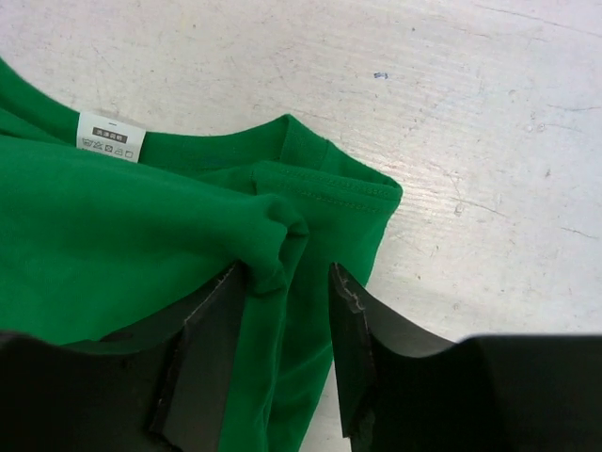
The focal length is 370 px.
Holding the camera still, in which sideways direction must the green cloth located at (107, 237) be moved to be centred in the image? Right.
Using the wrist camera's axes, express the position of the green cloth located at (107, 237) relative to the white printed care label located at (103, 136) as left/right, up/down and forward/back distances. Right 0.4 inches, down 1.9 inches, back 0.6 inches.
